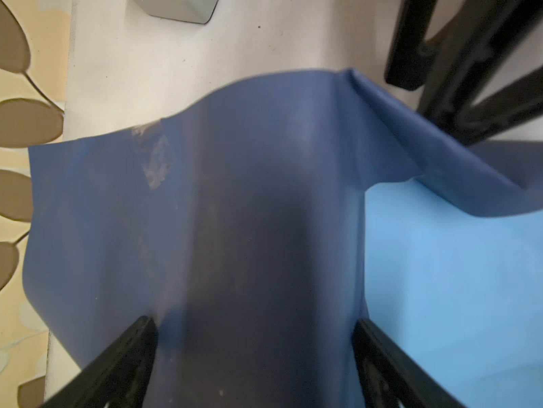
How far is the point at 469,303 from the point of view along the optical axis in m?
0.101

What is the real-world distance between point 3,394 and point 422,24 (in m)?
0.699

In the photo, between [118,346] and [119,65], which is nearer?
[118,346]

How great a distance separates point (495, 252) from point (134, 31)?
0.346m

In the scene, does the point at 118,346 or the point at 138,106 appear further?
the point at 138,106

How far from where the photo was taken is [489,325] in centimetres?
9.8

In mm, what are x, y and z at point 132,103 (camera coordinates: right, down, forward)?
(-159, -107, 248)

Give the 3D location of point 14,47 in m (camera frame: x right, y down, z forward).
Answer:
(-0.371, -0.210, 0.300)

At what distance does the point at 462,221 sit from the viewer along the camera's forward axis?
102 mm

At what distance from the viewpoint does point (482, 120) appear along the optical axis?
82 mm

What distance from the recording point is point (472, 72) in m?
0.069

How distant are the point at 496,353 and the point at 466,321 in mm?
13

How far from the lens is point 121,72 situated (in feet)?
0.845

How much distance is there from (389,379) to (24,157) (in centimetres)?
50.7

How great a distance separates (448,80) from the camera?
7.1 centimetres

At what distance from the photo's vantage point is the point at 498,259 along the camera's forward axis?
98 mm

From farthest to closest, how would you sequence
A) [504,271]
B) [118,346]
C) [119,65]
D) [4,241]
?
[4,241], [119,65], [504,271], [118,346]
